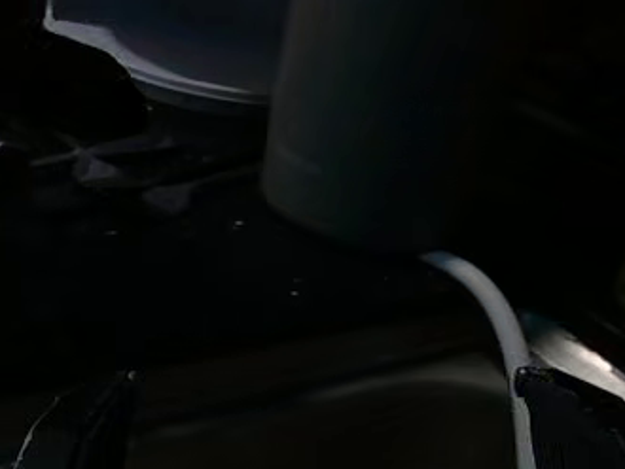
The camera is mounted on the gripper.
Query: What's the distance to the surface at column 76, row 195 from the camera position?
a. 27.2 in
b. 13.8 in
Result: b
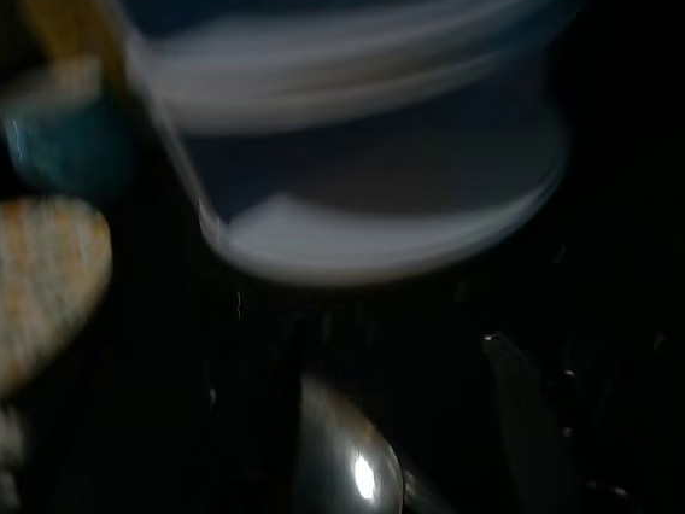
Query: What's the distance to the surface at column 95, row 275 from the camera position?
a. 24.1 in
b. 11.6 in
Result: b
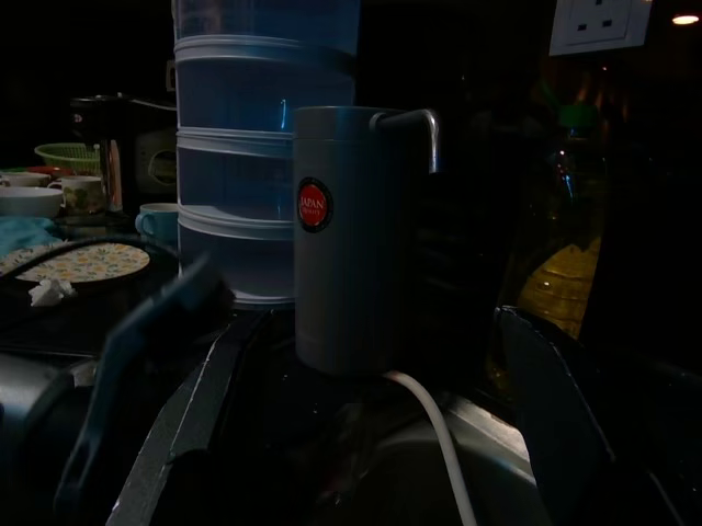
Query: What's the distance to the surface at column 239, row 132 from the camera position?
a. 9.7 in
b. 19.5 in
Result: b
